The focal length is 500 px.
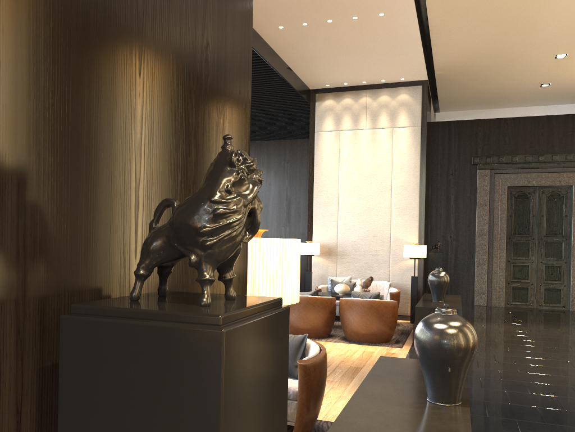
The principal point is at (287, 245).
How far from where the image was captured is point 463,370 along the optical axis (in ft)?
7.94

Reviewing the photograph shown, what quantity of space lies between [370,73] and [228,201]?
8.35 meters

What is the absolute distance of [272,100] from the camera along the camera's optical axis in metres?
9.22

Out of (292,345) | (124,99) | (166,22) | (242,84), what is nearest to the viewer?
(124,99)

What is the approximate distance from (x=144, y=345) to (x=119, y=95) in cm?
45

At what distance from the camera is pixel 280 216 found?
12681 millimetres

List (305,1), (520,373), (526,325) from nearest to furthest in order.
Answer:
(520,373) → (305,1) → (526,325)

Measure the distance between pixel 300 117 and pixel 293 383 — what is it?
7.83 m

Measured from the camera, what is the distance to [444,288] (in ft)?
23.0

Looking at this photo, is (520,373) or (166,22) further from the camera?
(520,373)

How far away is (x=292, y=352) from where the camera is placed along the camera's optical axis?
3.56 metres

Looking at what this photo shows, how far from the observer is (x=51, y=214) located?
27.7 inches

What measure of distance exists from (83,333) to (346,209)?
8.58 metres

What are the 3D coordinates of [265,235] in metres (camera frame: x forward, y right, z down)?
(12.81, -0.57, -0.25)

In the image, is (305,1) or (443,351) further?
(305,1)

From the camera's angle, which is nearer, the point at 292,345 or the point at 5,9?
the point at 5,9

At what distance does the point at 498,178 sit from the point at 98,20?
1144 centimetres

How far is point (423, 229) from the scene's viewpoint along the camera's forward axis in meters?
8.62

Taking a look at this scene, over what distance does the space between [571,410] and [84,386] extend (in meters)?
4.39

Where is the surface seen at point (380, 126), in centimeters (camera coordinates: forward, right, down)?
(887, 167, -211)

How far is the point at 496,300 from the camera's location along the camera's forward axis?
36.2 ft

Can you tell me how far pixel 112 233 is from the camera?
827 mm

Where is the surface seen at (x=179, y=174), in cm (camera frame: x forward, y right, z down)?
(102, -22, -15)
